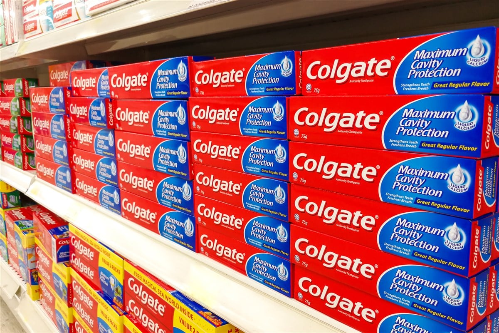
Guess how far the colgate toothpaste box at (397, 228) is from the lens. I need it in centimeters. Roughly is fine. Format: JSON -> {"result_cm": 38}
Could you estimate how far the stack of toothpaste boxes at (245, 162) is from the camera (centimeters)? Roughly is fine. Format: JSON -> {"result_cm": 47}
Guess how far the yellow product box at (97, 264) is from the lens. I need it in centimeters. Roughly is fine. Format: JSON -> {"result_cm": 72}
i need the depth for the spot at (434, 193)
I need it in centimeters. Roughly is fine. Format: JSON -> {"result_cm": 36}
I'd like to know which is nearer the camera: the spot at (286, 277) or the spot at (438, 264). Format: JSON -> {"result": "spot at (438, 264)"}
